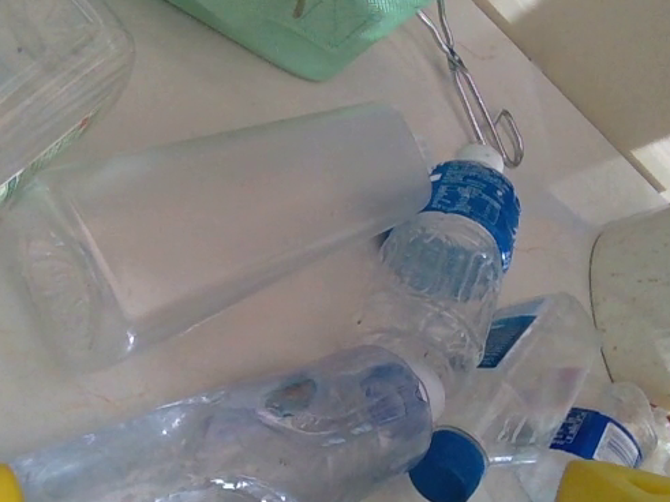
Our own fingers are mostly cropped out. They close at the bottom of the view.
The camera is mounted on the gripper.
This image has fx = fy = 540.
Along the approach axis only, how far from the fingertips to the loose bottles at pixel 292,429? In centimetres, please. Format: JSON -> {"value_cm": 7.0}
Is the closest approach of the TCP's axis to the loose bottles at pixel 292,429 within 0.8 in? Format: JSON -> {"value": false}
